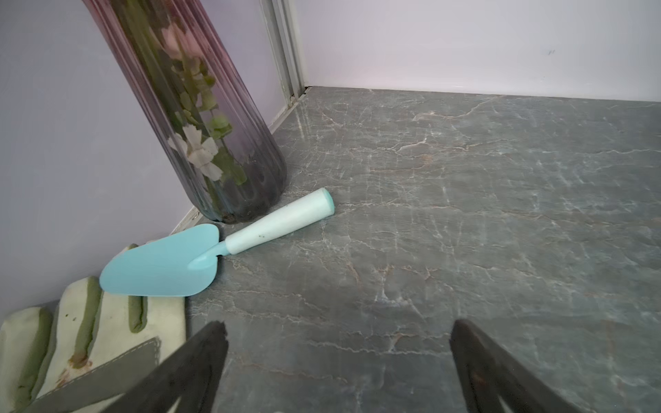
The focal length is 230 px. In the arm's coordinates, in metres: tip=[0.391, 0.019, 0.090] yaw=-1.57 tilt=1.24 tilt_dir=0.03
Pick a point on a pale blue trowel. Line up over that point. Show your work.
Pale blue trowel: pixel (170, 267)
Spot straight below the gripper: (346, 376)
Error right in the picture: about -0.156 m
Error up in the picture: about 0.079 m
Picture right, in the arm's axes = (cos(yaw), sin(yaw)) = (cos(-1.57), sin(-1.57)) = (0.001, -1.000)
Picture up, in the arm's axes = (-sin(yaw), cos(yaw)) = (1.000, 0.001)
Move = error right * picture right + error up * picture up = -0.156 * (0.001, -1.000) + 0.079 * (1.000, 0.001) = (0.079, 0.156) m
Target = tip + move = (0.391, 0.019) + (0.079, 0.156) = (0.470, 0.175) m
Distance to move = sqrt(0.079^2 + 0.156^2) = 0.175 m
Lined up already (within 0.02 m)? 0.175 >= 0.02, so no
